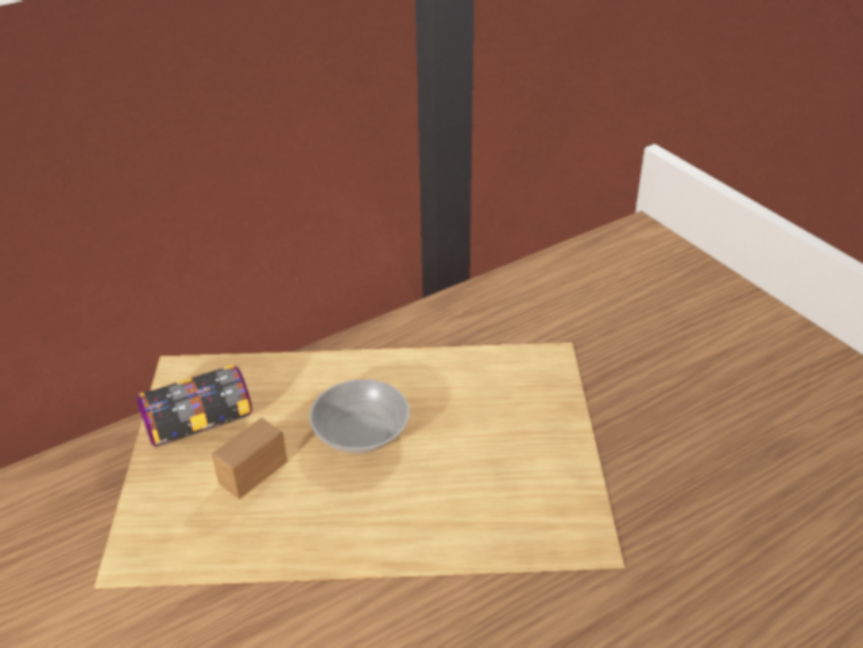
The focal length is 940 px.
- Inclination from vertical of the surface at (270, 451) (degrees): 1
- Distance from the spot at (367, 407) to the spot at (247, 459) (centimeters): 17.8
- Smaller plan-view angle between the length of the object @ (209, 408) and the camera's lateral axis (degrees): 26
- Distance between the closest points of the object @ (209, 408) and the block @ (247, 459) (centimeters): 4.1
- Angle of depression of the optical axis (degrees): 39
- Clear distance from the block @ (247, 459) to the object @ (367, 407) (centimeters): 3.6
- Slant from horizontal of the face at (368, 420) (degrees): 1
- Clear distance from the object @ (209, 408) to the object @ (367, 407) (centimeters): 7.2
